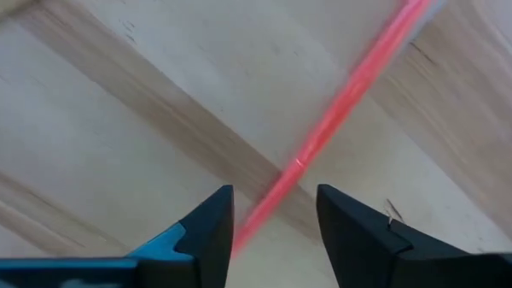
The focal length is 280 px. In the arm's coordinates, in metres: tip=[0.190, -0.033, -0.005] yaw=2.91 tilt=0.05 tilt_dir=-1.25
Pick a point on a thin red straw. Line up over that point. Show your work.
Thin red straw: pixel (386, 46)
Spot straight below the gripper: (280, 188)
Offset right in the image ≈ 0.037 m
Offset up in the image ≈ 0.057 m
Image right, in the arm's axes = (cos(yaw), sin(yaw)) = (cos(2.91), sin(2.91)) = (-0.973, 0.230)
Image up, in the arm's axes = (-sin(yaw), cos(yaw)) = (-0.230, -0.973)
Move = offset right · image right + offset up · image up = 0.037 · (-0.973, 0.230) + 0.057 · (-0.230, -0.973) = (-0.049, -0.047) m
Goal = tip + move = (0.190, -0.033) + (-0.049, -0.047) = (0.141, -0.080) m
Distance to move = √((-0.049)² + (-0.047)²) = 0.068 m
Lined up to begin with (within 0.02 m)? 0.068 ≥ 0.02, so no
